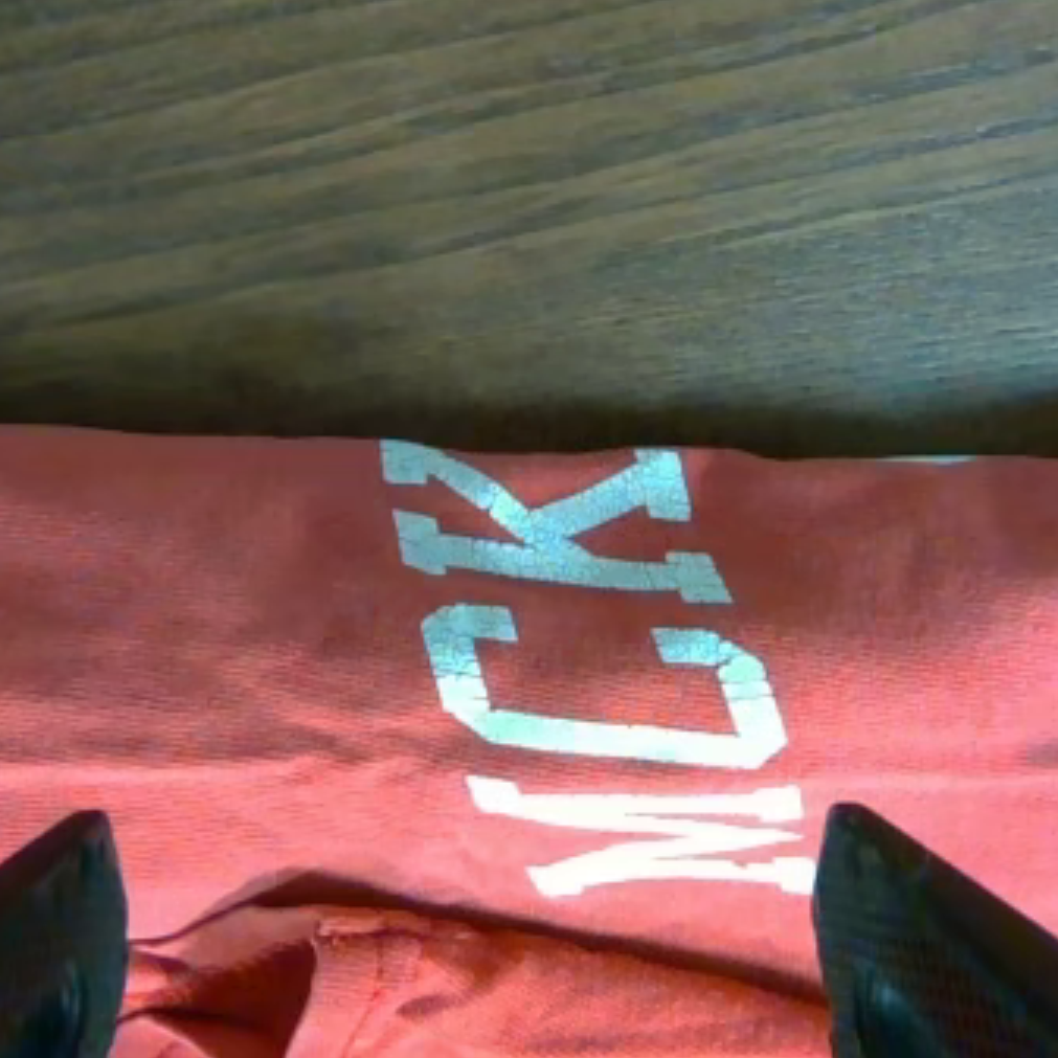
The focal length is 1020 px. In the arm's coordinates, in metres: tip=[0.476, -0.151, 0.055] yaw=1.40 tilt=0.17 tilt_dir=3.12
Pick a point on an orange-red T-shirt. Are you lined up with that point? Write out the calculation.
Orange-red T-shirt: pixel (463, 704)
Where the gripper would land: (476, 717)
Error right in the image ~ -0.002 m
Error up in the image ~ 0.001 m
Image right, in the arm's axes = (cos(yaw), sin(yaw)) = (cos(1.40), sin(1.40)) = (0.170, 0.985)
Image up, in the arm's axes = (-sin(yaw), cos(yaw)) = (-0.985, 0.170)
Move = error right * image right + error up * image up = -0.002 * (0.170, 0.985) + 0.001 * (-0.985, 0.170) = (-0.001, -0.002) m
Goal = tip + move = (0.476, -0.151) + (-0.001, -0.002) = (0.475, -0.153) m
Length of the move = sqrt((-0.001)**2 + (-0.002)**2) = 0.002 m
Lined up (within 0.02 m)? 0.002 < 0.02, so yes
